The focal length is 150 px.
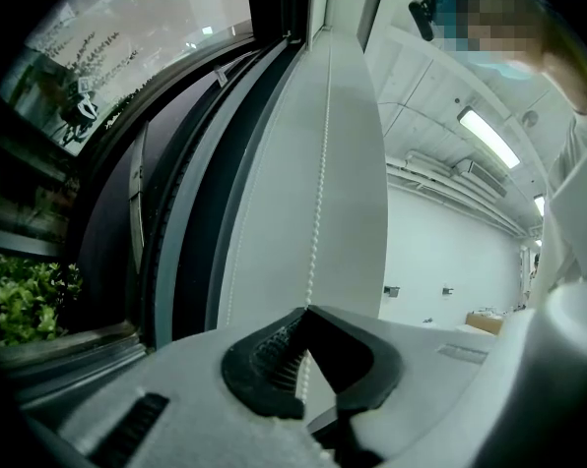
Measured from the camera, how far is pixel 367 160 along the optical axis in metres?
0.226

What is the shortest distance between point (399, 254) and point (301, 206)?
1.947 metres

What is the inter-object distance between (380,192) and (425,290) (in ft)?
7.364

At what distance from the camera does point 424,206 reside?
1718mm

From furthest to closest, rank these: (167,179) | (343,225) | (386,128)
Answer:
(386,128) → (343,225) → (167,179)

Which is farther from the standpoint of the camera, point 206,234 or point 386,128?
point 386,128

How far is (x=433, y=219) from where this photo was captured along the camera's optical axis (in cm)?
168.2

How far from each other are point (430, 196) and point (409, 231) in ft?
2.443

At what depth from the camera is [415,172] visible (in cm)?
142.1

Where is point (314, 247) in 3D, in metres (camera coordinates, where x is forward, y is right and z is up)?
(0.201, 0.029, -0.018)

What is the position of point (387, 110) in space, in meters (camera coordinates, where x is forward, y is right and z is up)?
(1.095, 0.940, 1.271)

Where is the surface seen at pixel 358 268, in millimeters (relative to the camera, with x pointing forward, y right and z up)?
(193, 91, -49)

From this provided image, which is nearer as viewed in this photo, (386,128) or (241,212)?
(241,212)

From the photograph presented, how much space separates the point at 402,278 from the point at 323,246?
6.466 ft

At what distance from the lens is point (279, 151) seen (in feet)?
0.762

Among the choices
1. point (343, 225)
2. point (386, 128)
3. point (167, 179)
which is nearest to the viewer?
point (167, 179)

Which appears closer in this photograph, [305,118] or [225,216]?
[225,216]

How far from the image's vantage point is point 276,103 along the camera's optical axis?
25.4 cm

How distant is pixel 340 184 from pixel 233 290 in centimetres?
22.3

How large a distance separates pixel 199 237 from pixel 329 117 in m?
0.313

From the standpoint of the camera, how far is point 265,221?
21.1 centimetres

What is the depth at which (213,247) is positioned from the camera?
16.7 centimetres

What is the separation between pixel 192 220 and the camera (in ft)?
0.566
